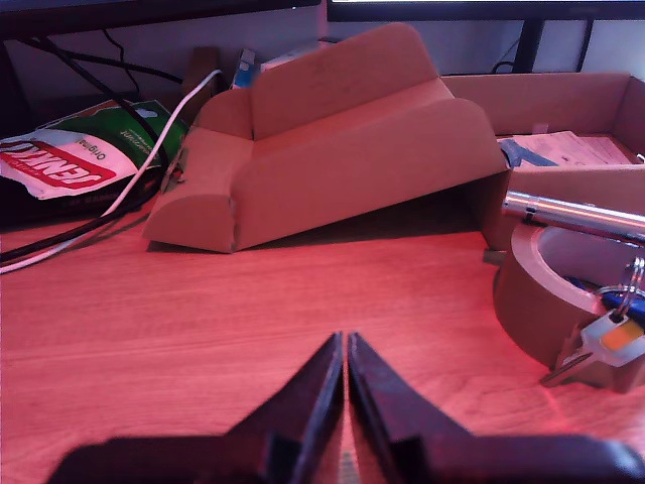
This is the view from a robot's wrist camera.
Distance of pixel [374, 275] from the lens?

It's about 0.292 m away.

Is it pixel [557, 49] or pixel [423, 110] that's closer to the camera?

Pixel [423, 110] is nearer the lens.

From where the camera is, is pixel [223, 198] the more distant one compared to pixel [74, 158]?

no

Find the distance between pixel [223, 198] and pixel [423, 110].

0.140 m

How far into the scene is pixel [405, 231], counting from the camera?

About 0.325 m from the camera.

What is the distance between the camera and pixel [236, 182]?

0.314 m.

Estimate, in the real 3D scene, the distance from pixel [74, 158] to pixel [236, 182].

Around 0.147 m.

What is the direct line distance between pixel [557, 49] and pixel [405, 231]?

They're about 0.415 m apart.

